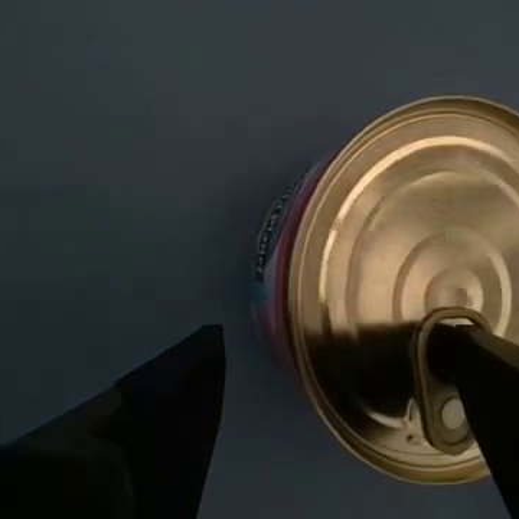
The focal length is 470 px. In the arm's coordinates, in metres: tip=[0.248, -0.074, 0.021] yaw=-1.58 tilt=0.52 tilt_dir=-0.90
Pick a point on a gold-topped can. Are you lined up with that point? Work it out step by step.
Gold-topped can: at (446, 281)
Spot straight below the gripper: (340, 345)
Gap right in the image ≈ 0.019 m
Gap up in the image ≈ 0.014 m
Image right, in the arm's axes = (cos(yaw), sin(yaw)) = (cos(-1.58), sin(-1.58)) = (-0.009, -1.000)
Image up, in the arm's axes = (-sin(yaw), cos(yaw)) = (1.000, -0.009)
Move = gap right × image right + gap up × image up = 0.019 × (-0.009, -1.000) + 0.014 × (1.000, -0.009) = (0.014, -0.019) m
New position = tip + move = (0.248, -0.074) + (0.014, -0.019) = (0.262, -0.093) m
Length of the move = √(0.014² + (-0.019)²) = 0.024 m
Lined up (within 0.02 m)? 0.024 ≥ 0.02, so no
